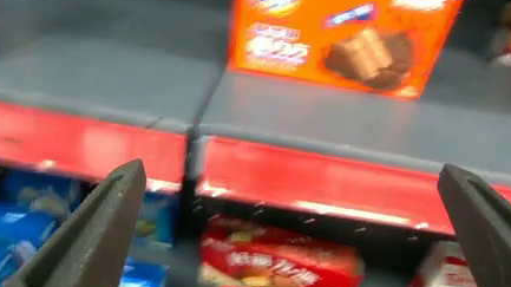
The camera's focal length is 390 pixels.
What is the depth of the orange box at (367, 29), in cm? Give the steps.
Actual span ≈ 18.2 cm
Endpoints: (233, 15), (446, 38)
Span in the image = √((446 - 233)² + (38 - 15)²) = 214 px
Distance from the camera = focal length · actual span / span in the image = 390 · 18.2 / 214 = 33.2 cm
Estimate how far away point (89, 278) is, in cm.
8.4
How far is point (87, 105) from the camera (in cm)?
28.1
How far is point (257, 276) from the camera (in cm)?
62.4
